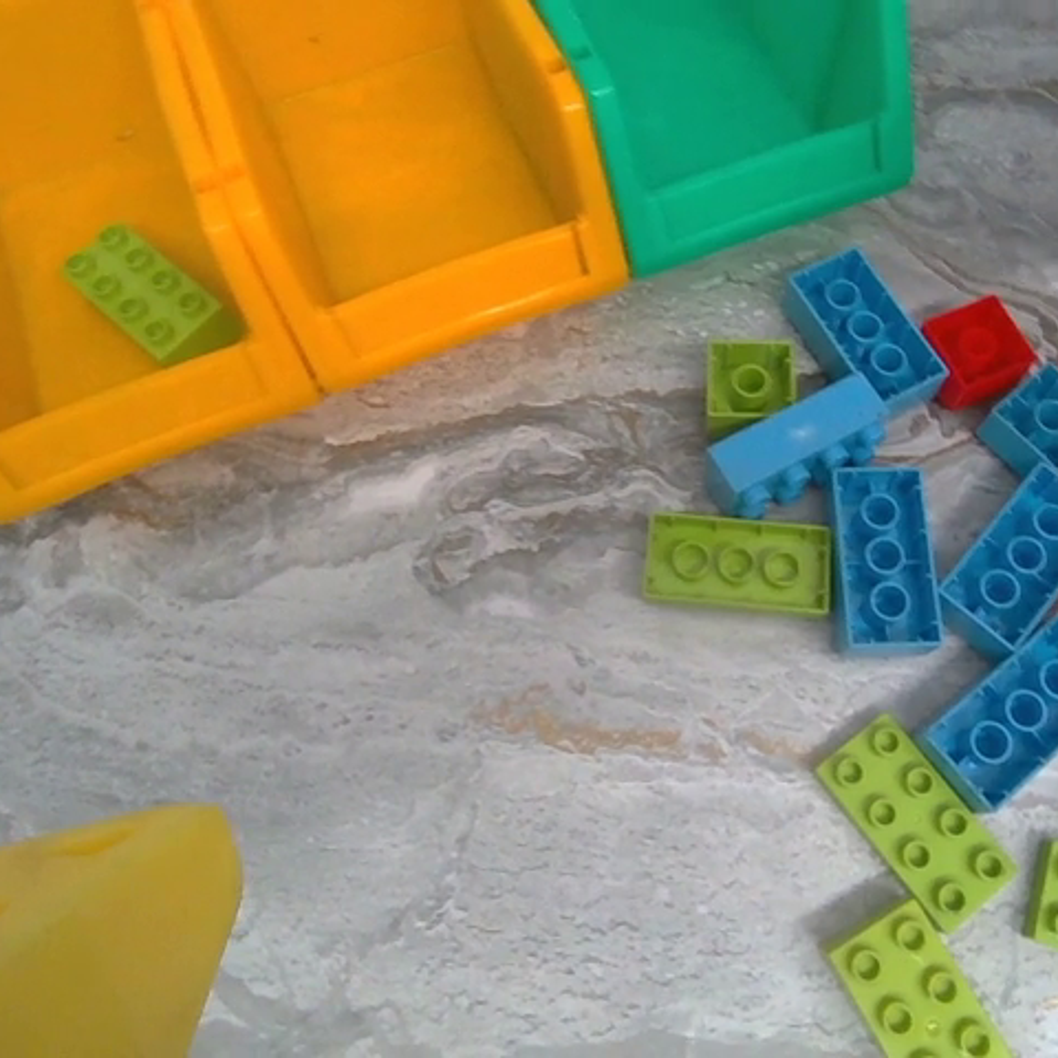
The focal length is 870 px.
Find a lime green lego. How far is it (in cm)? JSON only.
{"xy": [168, 314], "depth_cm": 32.8}
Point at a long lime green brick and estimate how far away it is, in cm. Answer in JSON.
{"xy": [953, 865], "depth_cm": 27.3}
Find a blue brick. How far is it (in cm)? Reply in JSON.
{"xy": [1030, 706], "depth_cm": 28.0}
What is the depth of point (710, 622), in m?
0.310
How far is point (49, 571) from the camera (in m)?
0.317
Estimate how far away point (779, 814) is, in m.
0.288
